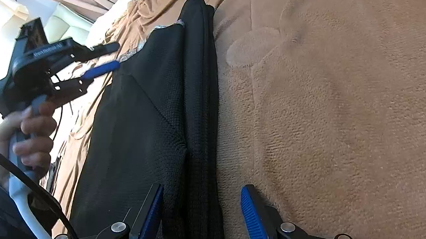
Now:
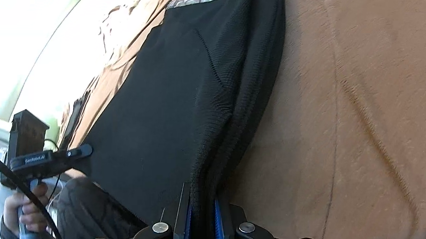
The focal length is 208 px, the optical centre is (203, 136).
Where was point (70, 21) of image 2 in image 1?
hidden
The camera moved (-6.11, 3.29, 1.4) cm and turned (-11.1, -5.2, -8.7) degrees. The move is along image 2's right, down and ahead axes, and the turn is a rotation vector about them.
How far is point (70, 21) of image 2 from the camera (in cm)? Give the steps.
Match in image 1: hidden, so can't triangulate
Estimated depth ≈ 118.8 cm
